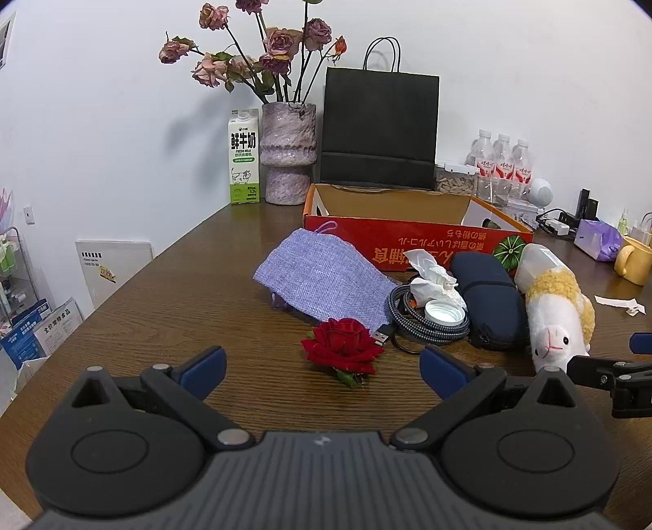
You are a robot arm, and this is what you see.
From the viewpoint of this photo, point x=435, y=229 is 362 mm away.
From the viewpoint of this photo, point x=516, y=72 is 574 mm away.
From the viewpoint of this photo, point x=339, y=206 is 583 mm away.
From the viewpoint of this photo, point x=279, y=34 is 440 mm away.
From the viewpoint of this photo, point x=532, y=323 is 219 mm away.
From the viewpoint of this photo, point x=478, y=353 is 250 mm away.
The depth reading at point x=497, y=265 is 321 mm.
